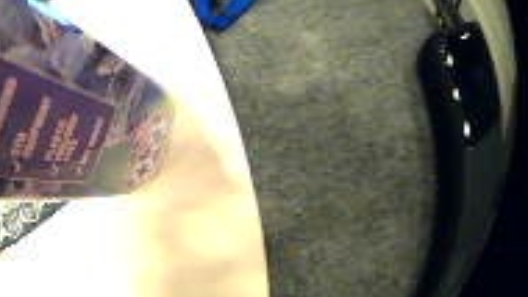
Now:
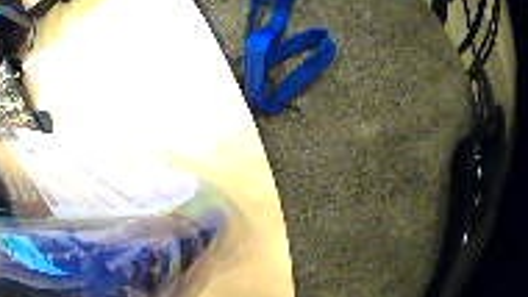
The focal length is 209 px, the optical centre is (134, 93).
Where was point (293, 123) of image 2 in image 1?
[239, 36]
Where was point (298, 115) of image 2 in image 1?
[243, 29]
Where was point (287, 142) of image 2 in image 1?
[234, 51]
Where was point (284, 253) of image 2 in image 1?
[241, 159]
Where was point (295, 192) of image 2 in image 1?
[244, 92]
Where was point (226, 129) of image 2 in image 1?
[180, 42]
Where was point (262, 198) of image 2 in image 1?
[212, 97]
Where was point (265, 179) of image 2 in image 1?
[213, 79]
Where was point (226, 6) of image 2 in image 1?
out of view
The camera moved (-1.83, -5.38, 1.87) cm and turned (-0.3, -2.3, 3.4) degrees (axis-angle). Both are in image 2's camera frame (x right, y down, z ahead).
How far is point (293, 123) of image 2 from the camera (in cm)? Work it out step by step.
In image 1: (239, 36)
Lens distortion: too large to triangulate
Depth ≈ 9.1 cm
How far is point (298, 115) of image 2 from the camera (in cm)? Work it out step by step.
In image 1: (243, 29)
Lens distortion: too large to triangulate
Depth ≈ 9.0 cm
